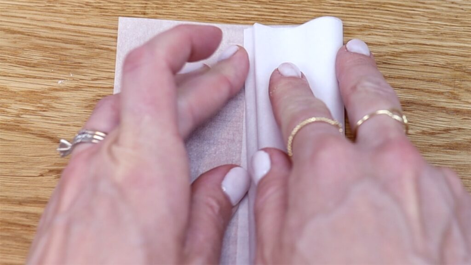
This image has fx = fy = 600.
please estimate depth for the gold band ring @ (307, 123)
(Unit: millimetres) 213
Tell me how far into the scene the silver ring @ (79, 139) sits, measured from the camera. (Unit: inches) 8.4
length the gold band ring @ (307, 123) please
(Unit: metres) 0.018
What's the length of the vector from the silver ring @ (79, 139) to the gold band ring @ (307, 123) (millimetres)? 81
